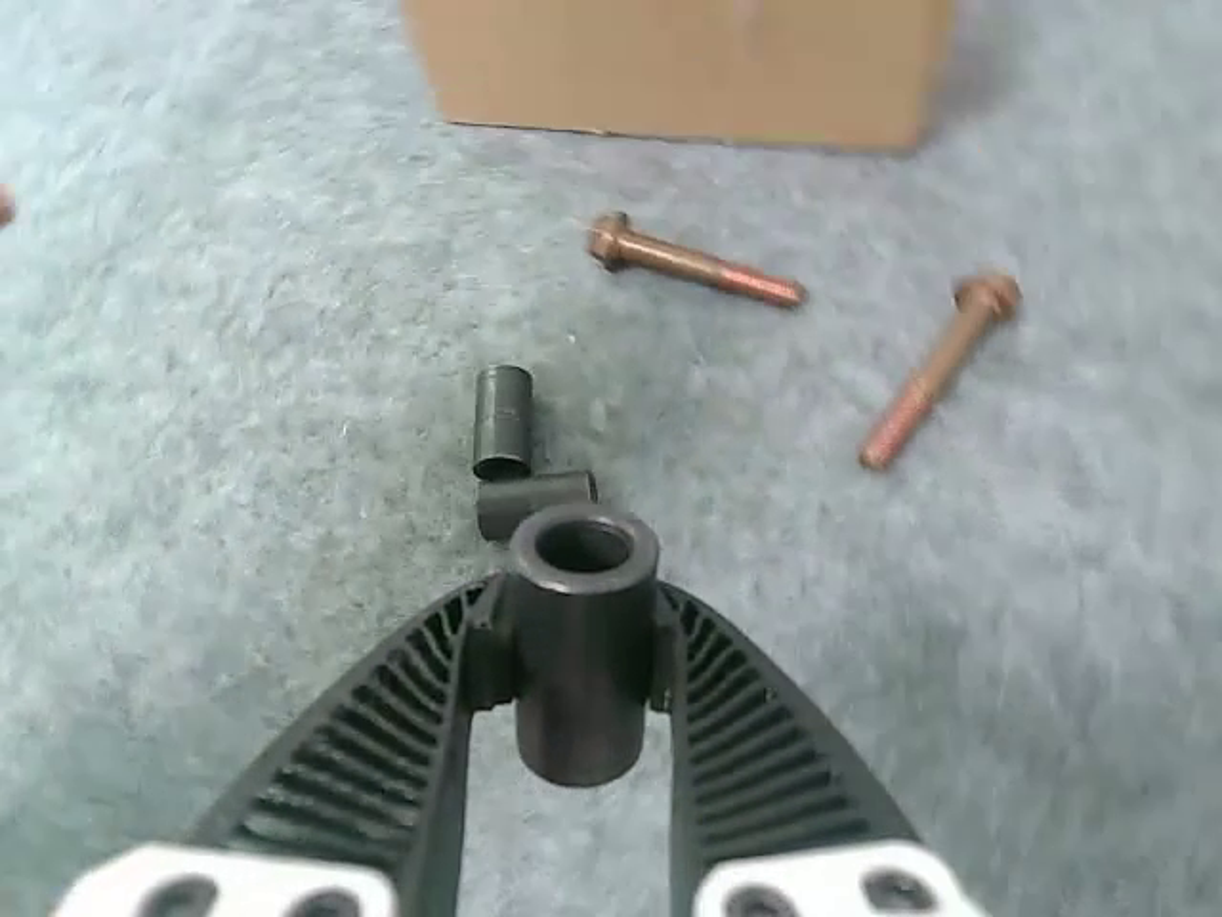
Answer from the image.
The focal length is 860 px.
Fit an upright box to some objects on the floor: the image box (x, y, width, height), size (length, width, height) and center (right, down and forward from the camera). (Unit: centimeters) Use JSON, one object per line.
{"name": "rusty metal bolt", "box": [859, 273, 163, 197], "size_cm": [7.4, 1.7, 1.6], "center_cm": [9.8, -2.6, 26.2]}
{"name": "rusty metal bolt", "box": [588, 212, 218, 96], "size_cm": [7.5, 1.6, 1.6], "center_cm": [2.8, -6.3, 29.3]}

